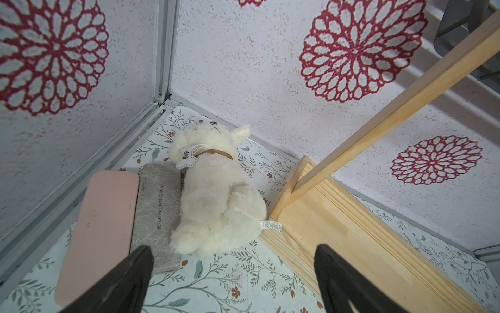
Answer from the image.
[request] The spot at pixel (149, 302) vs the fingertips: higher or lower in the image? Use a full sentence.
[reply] The spot at pixel (149, 302) is lower in the image.
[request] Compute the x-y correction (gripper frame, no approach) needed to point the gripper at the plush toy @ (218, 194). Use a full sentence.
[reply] The sideways and vertical offset from the gripper's axis to the plush toy @ (218, 194) is 2.5 cm left and 5.9 cm down.
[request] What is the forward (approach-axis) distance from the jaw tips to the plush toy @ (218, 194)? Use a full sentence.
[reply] Ignoring sideways offset, the plush toy @ (218, 194) is ahead of the fingertips along the approach axis by 12.0 cm.
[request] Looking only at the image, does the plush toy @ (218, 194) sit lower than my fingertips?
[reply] No.
